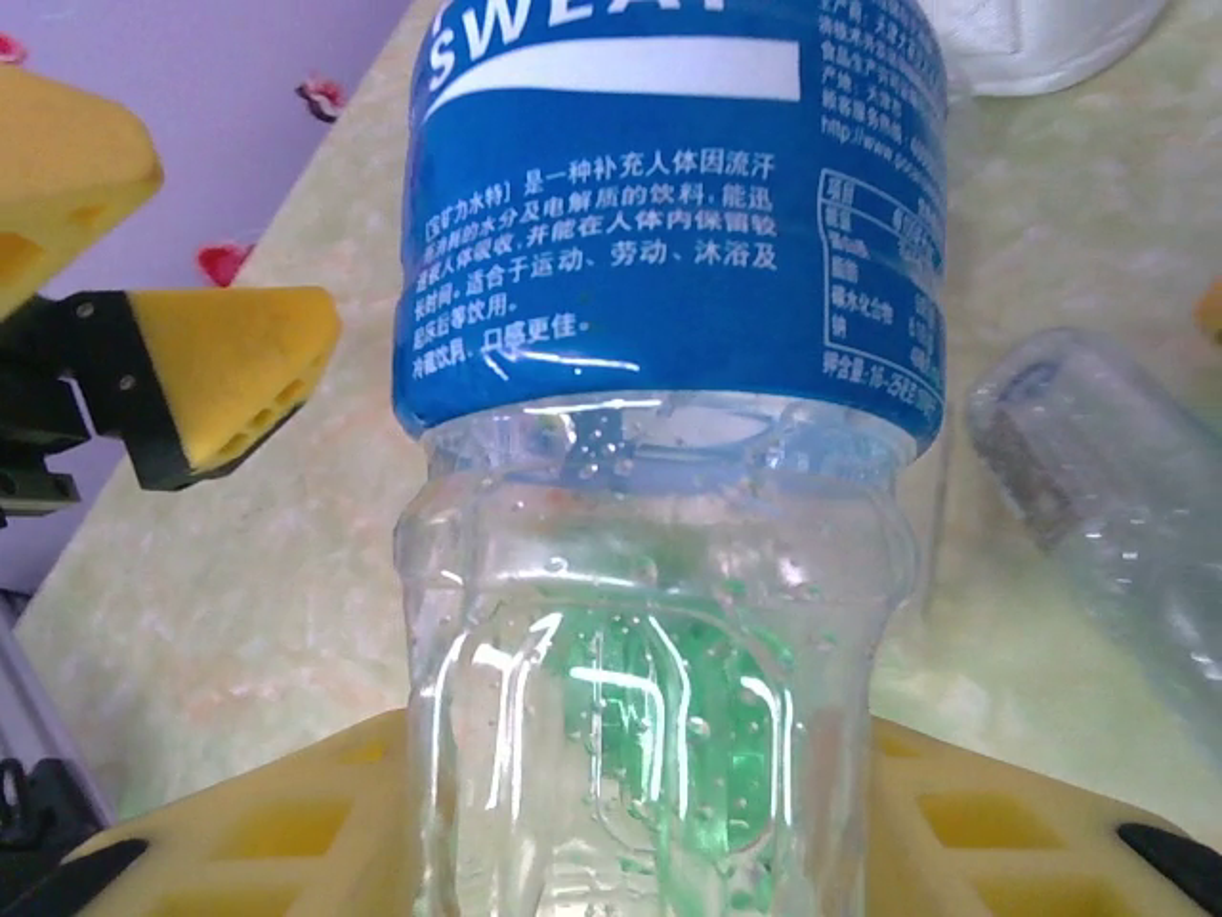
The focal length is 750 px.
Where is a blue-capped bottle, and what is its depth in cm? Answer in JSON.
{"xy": [669, 339], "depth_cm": 7.0}
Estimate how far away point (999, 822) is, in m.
0.07
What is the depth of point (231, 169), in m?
0.62
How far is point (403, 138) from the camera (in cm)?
54.2
